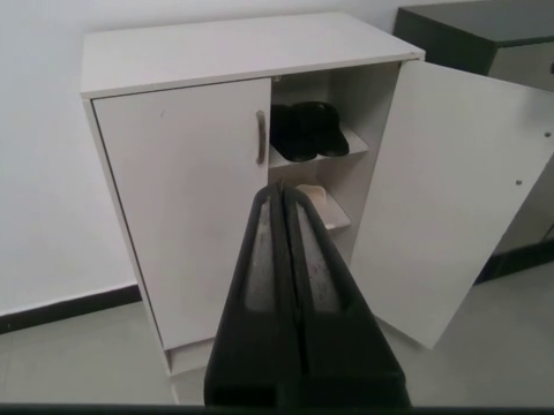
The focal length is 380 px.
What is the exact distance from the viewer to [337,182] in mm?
880

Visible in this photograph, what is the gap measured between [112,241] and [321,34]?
2.125 feet

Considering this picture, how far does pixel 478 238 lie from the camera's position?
2.080ft

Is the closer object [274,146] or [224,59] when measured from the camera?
[224,59]

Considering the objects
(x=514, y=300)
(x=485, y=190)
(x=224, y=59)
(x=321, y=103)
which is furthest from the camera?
(x=514, y=300)

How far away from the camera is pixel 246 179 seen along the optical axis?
575 mm

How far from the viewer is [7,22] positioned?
0.56m

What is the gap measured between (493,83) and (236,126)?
13.34 inches

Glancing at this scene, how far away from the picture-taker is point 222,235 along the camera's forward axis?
24.83 inches

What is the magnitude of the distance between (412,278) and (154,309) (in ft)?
1.64

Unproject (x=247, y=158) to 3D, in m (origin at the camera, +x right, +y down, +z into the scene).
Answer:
(-0.044, -0.071, 0.550)

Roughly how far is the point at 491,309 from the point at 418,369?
0.32m

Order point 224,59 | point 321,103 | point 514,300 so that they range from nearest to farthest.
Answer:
point 224,59, point 321,103, point 514,300

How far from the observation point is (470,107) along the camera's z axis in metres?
0.54

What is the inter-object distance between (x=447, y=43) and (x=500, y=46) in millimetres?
97

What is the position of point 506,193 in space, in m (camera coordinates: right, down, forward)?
(0.332, -0.021, 0.573)

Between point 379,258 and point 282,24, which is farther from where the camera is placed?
point 379,258

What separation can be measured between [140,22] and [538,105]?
601mm

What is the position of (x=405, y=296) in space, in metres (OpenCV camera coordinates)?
(0.263, 0.185, 0.796)

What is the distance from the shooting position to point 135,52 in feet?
1.66

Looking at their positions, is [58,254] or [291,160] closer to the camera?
[291,160]

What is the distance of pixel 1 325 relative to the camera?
2.967ft

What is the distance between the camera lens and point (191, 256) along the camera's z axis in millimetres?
631
